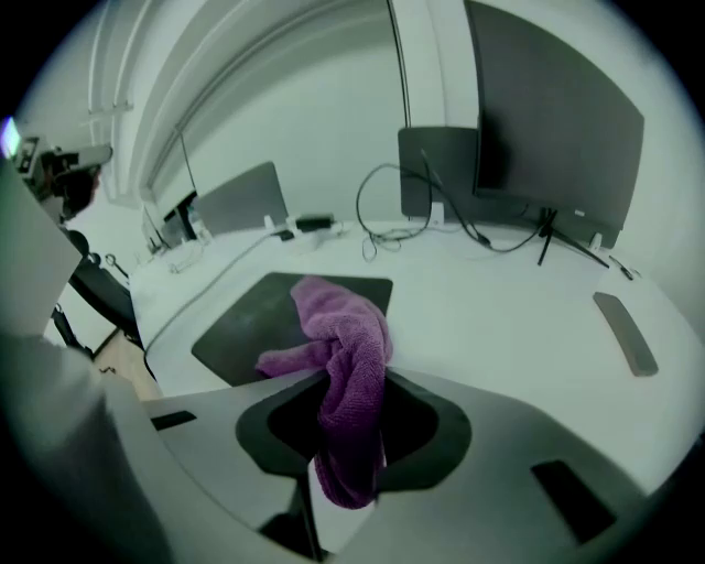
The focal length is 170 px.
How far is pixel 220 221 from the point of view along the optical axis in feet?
2.37

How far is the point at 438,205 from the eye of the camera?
40.7 centimetres

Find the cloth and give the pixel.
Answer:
[344, 332]

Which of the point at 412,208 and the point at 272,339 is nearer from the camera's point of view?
the point at 272,339

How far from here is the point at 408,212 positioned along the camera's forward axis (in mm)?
448

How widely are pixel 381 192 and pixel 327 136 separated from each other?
353 millimetres

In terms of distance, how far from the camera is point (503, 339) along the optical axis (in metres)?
0.14

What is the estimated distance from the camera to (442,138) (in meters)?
0.30

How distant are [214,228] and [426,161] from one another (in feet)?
3.58

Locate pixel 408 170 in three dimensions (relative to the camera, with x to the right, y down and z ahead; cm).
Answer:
(13.6, -29.3, 37.9)

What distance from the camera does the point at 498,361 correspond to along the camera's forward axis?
0.12m

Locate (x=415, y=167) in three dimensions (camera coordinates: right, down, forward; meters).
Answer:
(0.154, -0.296, 0.370)

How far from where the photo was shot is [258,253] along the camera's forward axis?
1.418ft

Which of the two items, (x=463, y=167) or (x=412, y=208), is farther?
(x=412, y=208)

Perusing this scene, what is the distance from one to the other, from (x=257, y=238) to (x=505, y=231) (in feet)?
2.72

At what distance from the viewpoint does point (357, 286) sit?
0.25 meters

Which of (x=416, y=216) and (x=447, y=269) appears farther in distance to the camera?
(x=416, y=216)

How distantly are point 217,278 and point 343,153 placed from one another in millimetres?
683
